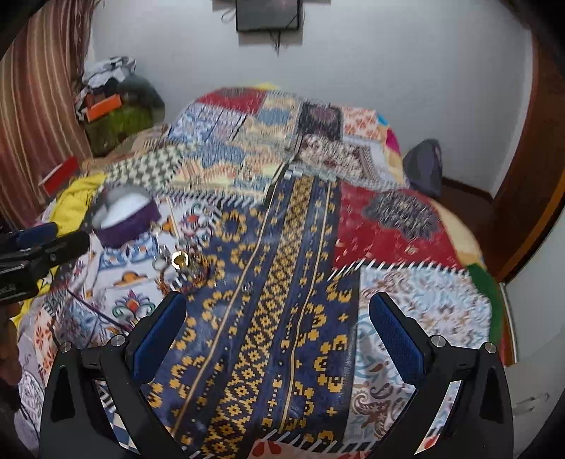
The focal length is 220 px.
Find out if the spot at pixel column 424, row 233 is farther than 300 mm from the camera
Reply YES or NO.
NO
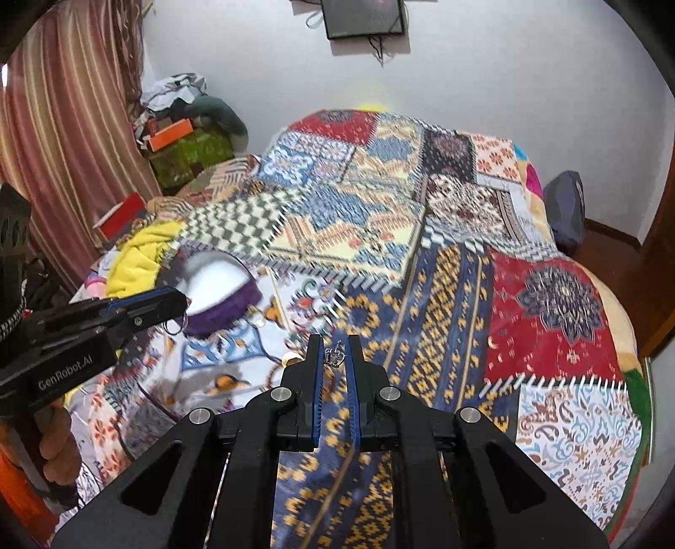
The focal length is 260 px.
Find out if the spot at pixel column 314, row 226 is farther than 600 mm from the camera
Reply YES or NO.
NO
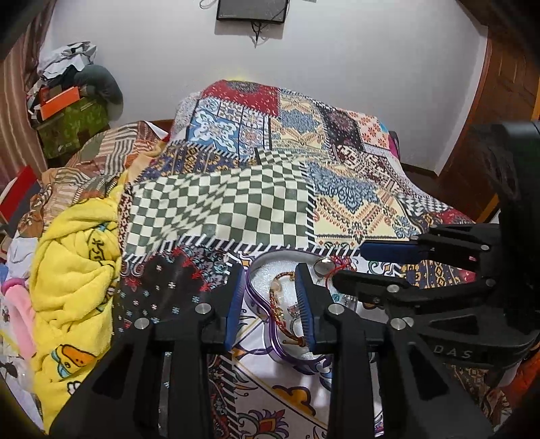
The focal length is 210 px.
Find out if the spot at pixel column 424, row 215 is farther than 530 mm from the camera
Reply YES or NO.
NO
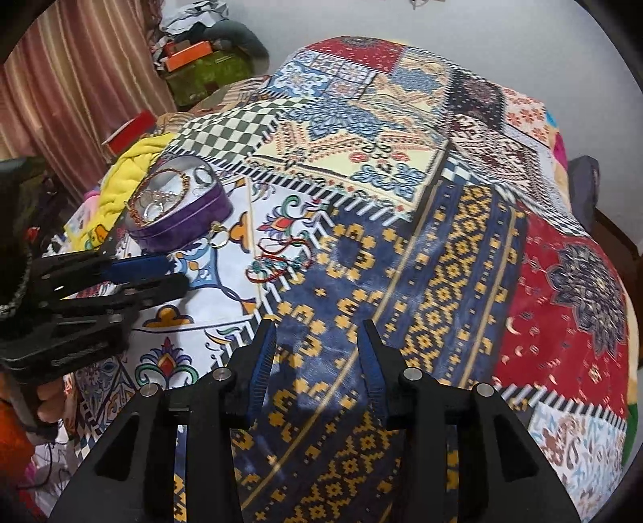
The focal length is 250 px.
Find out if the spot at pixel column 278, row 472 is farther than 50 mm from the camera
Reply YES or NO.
YES
